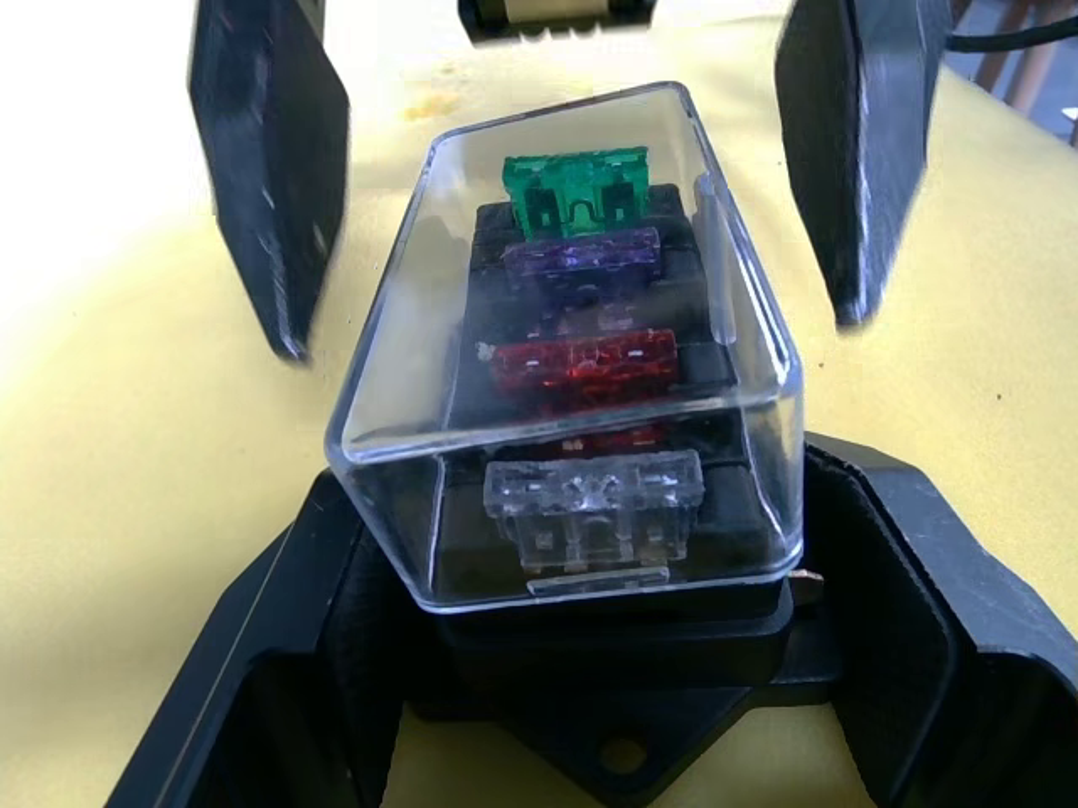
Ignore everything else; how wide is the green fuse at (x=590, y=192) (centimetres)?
about 1.1 cm
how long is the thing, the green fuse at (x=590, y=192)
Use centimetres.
about 1.8 cm
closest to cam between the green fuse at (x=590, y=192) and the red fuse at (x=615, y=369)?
the red fuse
